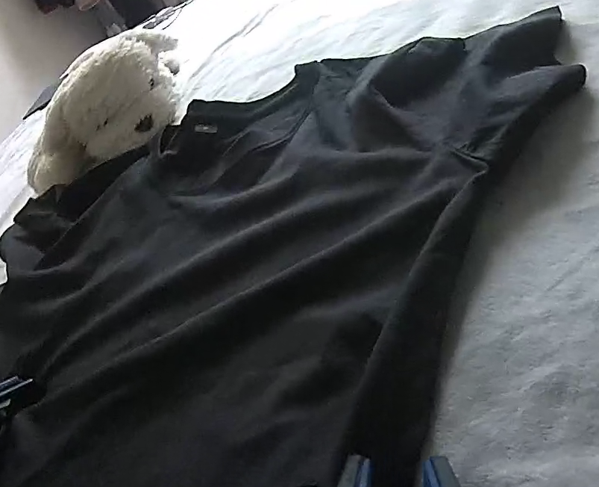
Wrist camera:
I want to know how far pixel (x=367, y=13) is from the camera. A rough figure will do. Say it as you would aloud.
fifty-five centimetres
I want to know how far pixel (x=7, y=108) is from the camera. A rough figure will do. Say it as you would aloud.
two hundred seventeen centimetres
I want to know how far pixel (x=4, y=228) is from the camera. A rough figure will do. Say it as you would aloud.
seventy centimetres
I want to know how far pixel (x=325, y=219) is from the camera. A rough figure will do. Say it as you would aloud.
twenty-nine centimetres
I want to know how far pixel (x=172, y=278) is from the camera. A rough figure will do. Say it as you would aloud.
thirty-two centimetres
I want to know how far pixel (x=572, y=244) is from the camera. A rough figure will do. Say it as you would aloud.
twenty centimetres
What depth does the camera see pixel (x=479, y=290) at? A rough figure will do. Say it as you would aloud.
twenty-one centimetres
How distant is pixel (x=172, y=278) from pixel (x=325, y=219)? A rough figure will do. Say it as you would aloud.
ten centimetres
